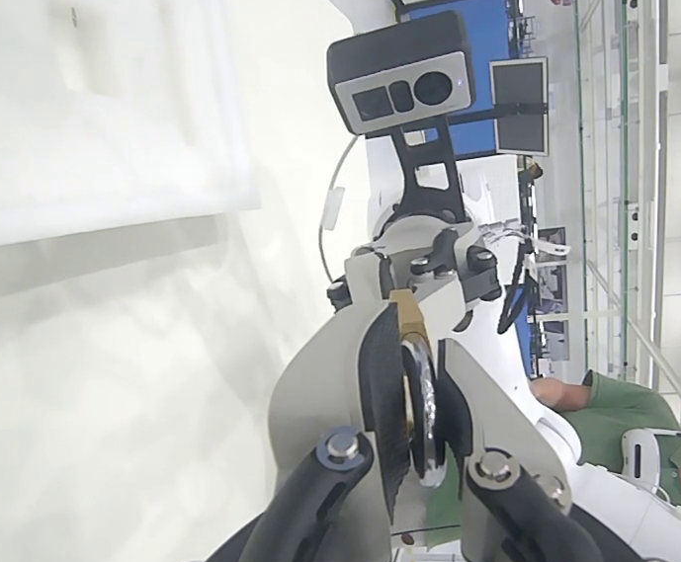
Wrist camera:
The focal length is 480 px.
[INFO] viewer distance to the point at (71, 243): 32.4 centimeters.
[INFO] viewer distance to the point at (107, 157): 31.1 centimeters.
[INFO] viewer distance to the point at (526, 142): 198.7 centimeters.
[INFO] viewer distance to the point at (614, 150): 439.9 centimeters.
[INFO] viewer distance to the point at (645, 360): 463.5 centimeters.
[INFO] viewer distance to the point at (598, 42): 422.8 centimeters.
